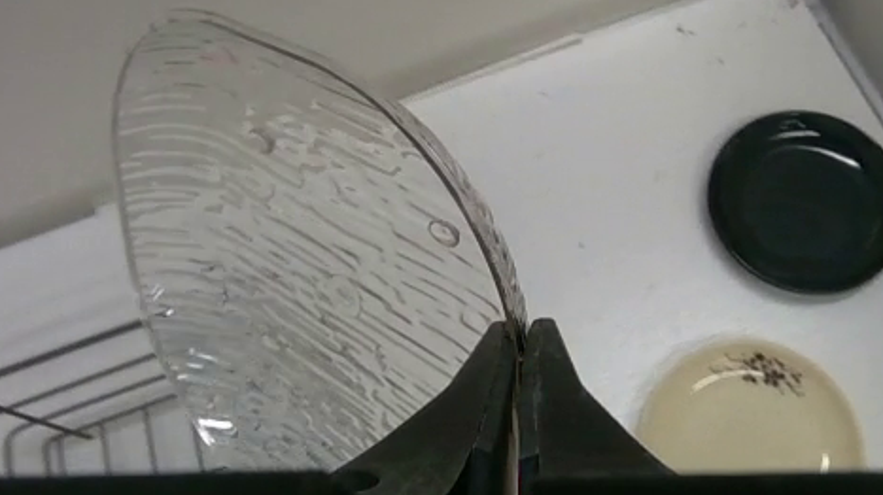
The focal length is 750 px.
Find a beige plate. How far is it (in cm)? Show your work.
Pixel: (740, 405)
Opposite edges: (647, 406), (848, 406)
Size in the image = 848 - 647 = 201 px
Physical size ≈ 13.7 cm
Distance = focal length × physical size / size in the image = 750 × 13.7 / 201 = 51.1 cm
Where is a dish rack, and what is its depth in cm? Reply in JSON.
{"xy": [87, 405], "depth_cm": 53.6}
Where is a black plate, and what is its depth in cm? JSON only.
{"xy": [806, 197], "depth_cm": 57.3}
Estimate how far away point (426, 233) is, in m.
0.163
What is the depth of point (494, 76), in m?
0.626
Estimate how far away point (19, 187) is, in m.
0.549
